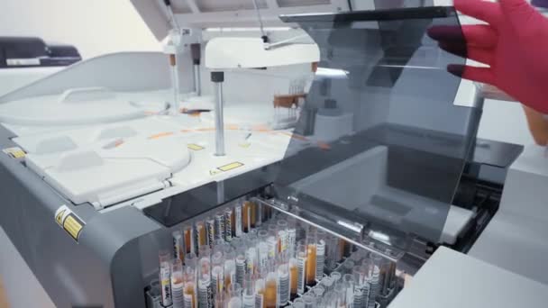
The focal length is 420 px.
3D dist the hinged cover near 381,122 to the metal rod near 219,120 - 36.8 centimetres.
viewer distance to the hinged cover near 381,122 - 69.3 centimetres.
depth reading for the white label on machine near 22,62 - 181.8 centimetres.
the yellow warning label near 69,221 distance to camera - 62.7 centimetres.
the white label on machine near 22,62 → the test tube near 301,266 length - 174.9 centimetres.
the test tube near 301,266 z distance from camera - 61.4 centimetres.
further back: the metal rod near 219,120 or the barcode label near 320,259 - The metal rod.
